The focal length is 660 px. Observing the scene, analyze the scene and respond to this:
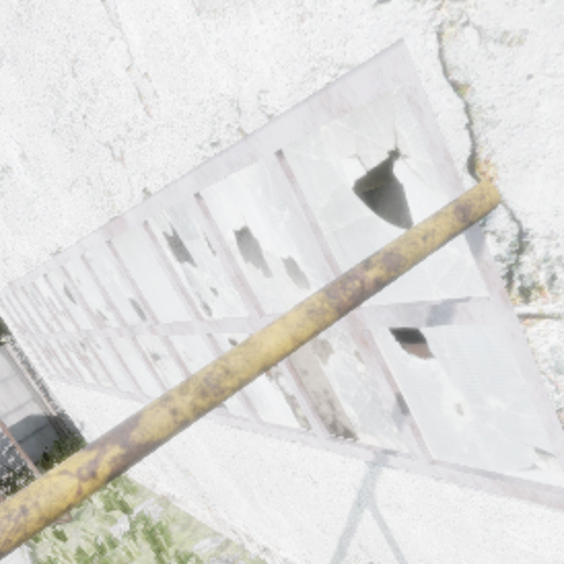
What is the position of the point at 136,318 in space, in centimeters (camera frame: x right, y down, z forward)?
(-415, 116, 1940)

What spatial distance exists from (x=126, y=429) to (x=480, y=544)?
3180 millimetres

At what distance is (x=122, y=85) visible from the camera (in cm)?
497

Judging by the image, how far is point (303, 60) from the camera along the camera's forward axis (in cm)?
328

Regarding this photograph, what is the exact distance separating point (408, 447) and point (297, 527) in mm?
3385

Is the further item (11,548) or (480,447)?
(480,447)

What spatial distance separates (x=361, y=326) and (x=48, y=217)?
5664 mm

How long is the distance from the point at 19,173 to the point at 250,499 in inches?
194

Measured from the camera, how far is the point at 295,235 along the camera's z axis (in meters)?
14.2

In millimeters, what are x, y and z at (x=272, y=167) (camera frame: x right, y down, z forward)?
(-41, -644, 4015)

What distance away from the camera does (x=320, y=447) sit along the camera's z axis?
5602mm

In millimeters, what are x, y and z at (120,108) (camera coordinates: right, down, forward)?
(-1178, -1245, 5191)

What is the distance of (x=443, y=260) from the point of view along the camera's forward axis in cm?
1096

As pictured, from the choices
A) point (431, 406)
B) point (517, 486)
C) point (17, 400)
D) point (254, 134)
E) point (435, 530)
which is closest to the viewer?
point (517, 486)

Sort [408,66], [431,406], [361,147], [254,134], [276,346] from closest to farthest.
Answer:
[276,346]
[408,66]
[254,134]
[361,147]
[431,406]

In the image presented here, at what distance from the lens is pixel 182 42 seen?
4.06 m

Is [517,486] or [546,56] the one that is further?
[517,486]

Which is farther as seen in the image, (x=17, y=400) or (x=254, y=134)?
(x=17, y=400)

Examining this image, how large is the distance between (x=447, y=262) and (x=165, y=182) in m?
6.74

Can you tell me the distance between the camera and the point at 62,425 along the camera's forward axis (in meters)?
21.7

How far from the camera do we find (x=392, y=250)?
2445 millimetres

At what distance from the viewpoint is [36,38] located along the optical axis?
5.79 meters

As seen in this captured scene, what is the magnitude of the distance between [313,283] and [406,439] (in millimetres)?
10357
